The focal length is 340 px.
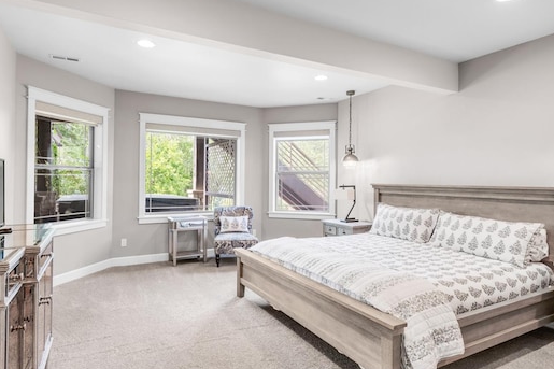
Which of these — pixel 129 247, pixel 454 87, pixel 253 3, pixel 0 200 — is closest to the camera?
pixel 0 200

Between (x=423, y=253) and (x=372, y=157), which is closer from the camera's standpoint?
(x=423, y=253)

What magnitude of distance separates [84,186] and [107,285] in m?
1.44

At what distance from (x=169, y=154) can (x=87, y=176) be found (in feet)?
4.22

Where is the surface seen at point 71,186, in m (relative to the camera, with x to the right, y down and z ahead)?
(-2.70, 0.03, 4.33)

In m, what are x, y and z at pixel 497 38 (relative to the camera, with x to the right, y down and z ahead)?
(2.02, -1.35, 3.31)

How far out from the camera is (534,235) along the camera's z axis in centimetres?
310

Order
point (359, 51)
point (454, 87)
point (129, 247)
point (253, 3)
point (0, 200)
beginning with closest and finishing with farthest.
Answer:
1. point (0, 200)
2. point (253, 3)
3. point (359, 51)
4. point (454, 87)
5. point (129, 247)

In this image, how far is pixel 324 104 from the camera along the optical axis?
5783mm

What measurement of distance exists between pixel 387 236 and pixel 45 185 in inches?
163

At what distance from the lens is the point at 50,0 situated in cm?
188

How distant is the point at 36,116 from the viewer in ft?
12.4

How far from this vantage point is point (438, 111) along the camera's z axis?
4201mm

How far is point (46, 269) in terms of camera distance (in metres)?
2.20

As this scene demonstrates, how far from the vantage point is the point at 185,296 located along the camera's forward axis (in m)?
3.71

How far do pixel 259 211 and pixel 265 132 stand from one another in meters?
1.39

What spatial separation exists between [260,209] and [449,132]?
3.19 m

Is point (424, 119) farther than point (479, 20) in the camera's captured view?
Yes

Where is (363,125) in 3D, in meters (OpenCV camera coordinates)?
(1.27, -0.89, 5.26)

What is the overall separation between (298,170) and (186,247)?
90.4 inches

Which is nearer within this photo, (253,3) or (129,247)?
(253,3)

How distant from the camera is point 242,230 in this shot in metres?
5.31

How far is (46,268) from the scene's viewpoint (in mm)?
2188
